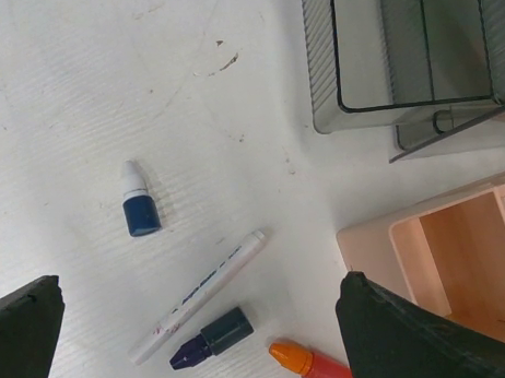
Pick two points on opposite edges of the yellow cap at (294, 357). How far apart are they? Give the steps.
Physical size: about 2.9 cm
Edge pixels: (271, 346), (312, 366)
Apparent size = sqrt((312 - 271)^2 + (366 - 346)^2) = 46 px
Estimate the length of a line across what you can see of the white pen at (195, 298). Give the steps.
Physical size: about 12.3 cm
Edge pixels: (132, 360), (263, 233)
Apparent size = sqrt((263 - 132)^2 + (360 - 233)^2) = 182 px
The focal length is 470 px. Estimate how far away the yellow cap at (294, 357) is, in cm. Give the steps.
Depth = focal length * physical size / apparent size = 470 * 2.9 / 46 = 29.6 cm
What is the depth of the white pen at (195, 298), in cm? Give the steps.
Depth = focal length * physical size / apparent size = 470 * 12.3 / 182 = 31.8 cm
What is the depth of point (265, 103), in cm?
33.7
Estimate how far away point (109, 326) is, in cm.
32.2
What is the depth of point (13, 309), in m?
0.112
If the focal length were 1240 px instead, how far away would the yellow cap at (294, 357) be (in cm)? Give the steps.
Depth = focal length * physical size / apparent size = 1240 * 2.9 / 46 = 78.2 cm
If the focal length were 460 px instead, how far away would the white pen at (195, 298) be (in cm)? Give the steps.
Depth = focal length * physical size / apparent size = 460 * 12.3 / 182 = 31.1 cm
